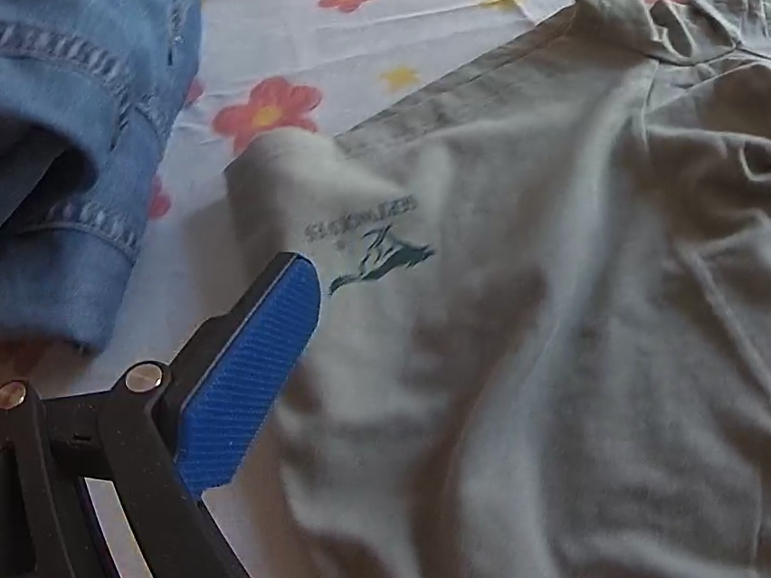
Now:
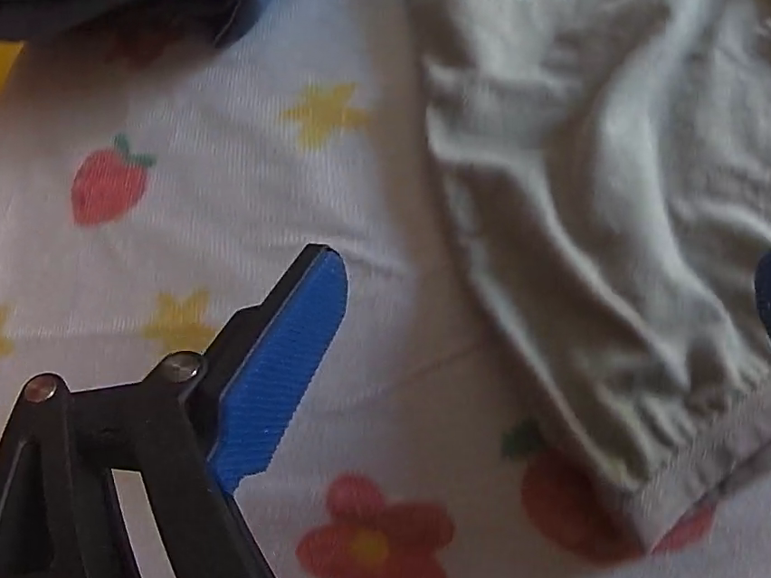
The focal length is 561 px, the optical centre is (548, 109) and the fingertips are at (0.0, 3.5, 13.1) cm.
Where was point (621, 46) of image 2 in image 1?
[489, 346]
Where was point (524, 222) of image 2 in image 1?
out of view
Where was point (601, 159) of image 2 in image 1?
[465, 528]
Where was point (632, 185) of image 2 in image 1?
[502, 554]
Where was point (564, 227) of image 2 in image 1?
out of view
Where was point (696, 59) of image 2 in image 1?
[586, 336]
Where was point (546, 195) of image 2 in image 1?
[411, 567]
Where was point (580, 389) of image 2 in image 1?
out of view
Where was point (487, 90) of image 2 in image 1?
[338, 437]
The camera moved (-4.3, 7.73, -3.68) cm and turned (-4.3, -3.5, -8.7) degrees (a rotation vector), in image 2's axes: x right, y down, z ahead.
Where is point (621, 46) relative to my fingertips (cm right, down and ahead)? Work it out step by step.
Match in image 1: (489, 346)
Lens distortion: large, but it mostly cancels out here
Corrected for the turn = (489, 346) rotated by (4.3, 3.5, 8.7) degrees = (494, 288)
Shift in y = 288 - 46 = 242 px
Pixels from centre = 288 - 109 = 179 px
Depth = (focal length * move down - pixels from centre * move ahead) / shift = (561 * 7.73 - 179 * (-3.68)) / 242 = (4336.53 - (-658.72)) / 242 = 4995.25 / 242 = 20.6 cm
Right of the camera = (x - centre x) * depth / focal length = (621 - 548) * 20.6 / 561 = 2.7 cm
Down from the camera = (y - centre y) * depth / focal length = (46 - 109) * 20.6 / 561 = -2.3 cm
From the fingertips = (right, down, depth) - fingertips = (2.7, -2.3, 20.6) - (0.0, 3.5, 13.1) = (2.7, -5.8, 7.5) cm
If I closed now, would that point be between the fingertips? no
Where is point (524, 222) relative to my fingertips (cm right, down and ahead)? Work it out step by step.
Match in image 1: out of view, so can't triangulate
Depth by eye: about 14.0 cm
Right of the camera = (x - centre x) * depth / focal length = (524 - 548) * 14.0 / 561 = -0.6 cm
Down from the camera = (y - centre y) * depth / focal length = (222 - 109) * 14.0 / 561 = 2.8 cm
From the fingertips = (right, down, depth) - fingertips = (-0.6, 2.8, 14.0) - (0.0, 3.5, 13.1) = (-0.6, -0.7, 0.9) cm
If I closed now, would that point be between the fingertips? maybe
